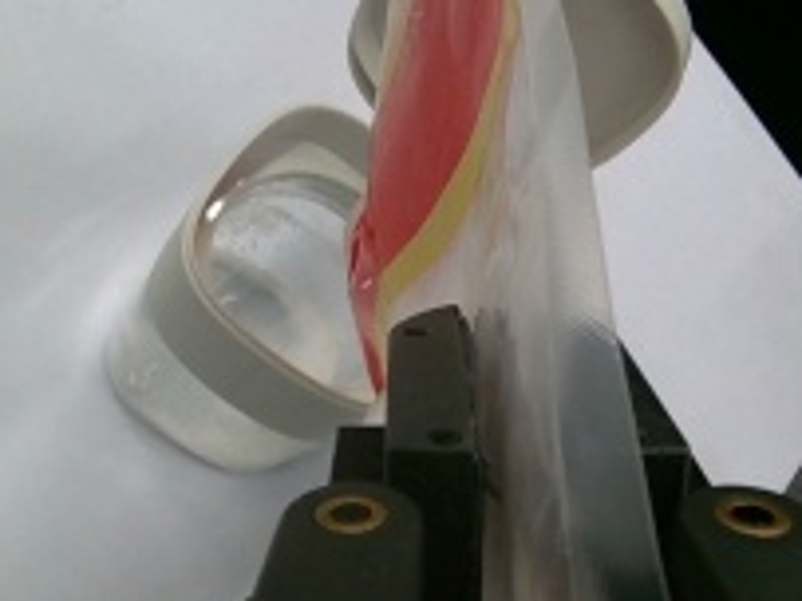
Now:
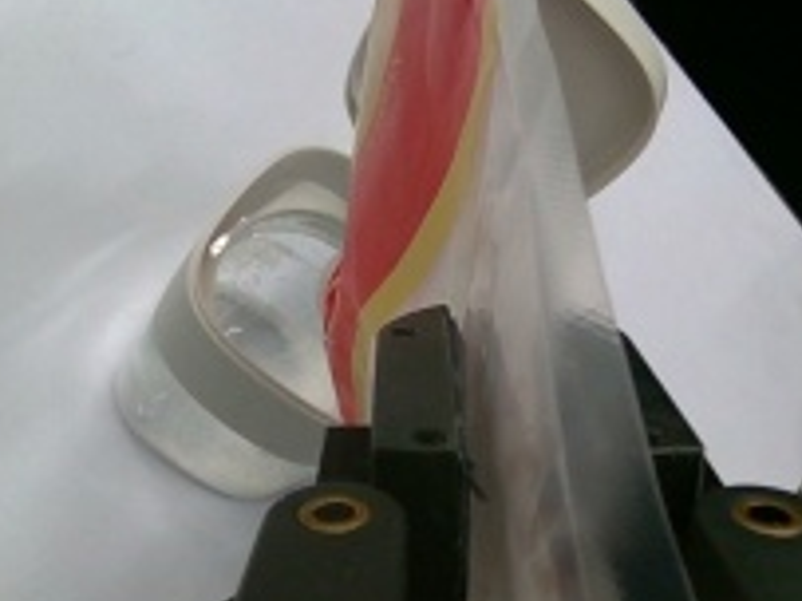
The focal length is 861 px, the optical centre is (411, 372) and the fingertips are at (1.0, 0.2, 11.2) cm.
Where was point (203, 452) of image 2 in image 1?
[198, 425]
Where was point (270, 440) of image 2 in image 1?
[267, 414]
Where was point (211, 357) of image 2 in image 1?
[206, 328]
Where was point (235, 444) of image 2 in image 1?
[230, 417]
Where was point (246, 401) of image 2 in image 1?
[243, 373]
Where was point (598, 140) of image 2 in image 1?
[613, 103]
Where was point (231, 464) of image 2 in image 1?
[226, 437]
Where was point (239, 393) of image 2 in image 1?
[234, 364]
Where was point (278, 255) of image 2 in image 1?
[276, 219]
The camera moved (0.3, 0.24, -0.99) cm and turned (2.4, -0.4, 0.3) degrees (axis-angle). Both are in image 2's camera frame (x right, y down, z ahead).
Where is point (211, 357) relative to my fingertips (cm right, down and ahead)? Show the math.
Match in image 1: (206, 328)
Lens distortion: small
Corrected for the turn = (206, 328) rotated by (-2.4, 0.4, -0.3) degrees = (212, 365)
Disparity in y = 365 - 357 = 8 px, too small to triangulate
Estimated depth ≈ 21.4 cm
Right of the camera = (x - centre x) * depth / focal length = (211 - 411) * 21.4 / 861 = -5.0 cm
Down from the camera = (y - centre y) * depth / focal length = (357 - 372) * 21.4 / 861 = -0.4 cm
From the fingertips = (right, down, depth) - fingertips = (-5.0, -0.4, 21.4) - (1.0, 0.2, 11.2) = (-6.0, -0.6, 10.2) cm
Between the fingers? no
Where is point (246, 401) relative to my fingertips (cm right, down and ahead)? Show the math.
Match in image 1: (243, 373)
Lens distortion: small
Corrected for the turn = (243, 373) rotated by (-2.4, 0.4, -0.3) degrees = (249, 410)
Disparity in y = 410 - 401 = 9 px, too small to triangulate
Estimated depth ≈ 22.0 cm
Right of the camera = (x - centre x) * depth / focal length = (246 - 411) * 22.0 / 861 = -4.2 cm
Down from the camera = (y - centre y) * depth / focal length = (401 - 372) * 22.0 / 861 = 0.7 cm
From the fingertips = (right, down, depth) - fingertips = (-4.2, 0.7, 22.0) - (1.0, 0.2, 11.2) = (-5.2, 0.5, 10.8) cm
Between the fingers? no
